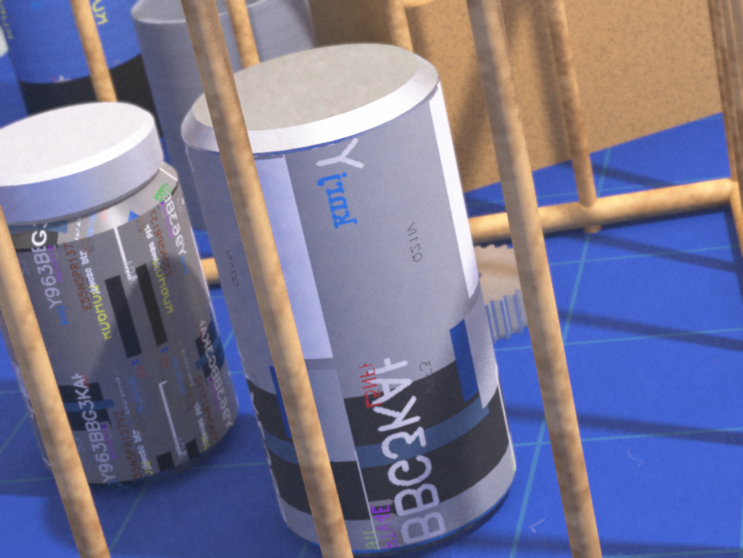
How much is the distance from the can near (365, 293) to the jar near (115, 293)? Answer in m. 0.097 meters
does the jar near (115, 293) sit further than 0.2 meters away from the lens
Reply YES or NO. YES
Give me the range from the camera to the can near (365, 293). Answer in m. 0.462 meters
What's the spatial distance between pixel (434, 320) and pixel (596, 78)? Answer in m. 0.263 meters
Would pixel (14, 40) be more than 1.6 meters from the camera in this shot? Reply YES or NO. NO
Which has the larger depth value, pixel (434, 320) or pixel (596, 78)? pixel (596, 78)
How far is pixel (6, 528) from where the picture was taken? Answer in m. 0.553 meters
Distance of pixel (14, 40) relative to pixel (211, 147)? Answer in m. 0.381 meters
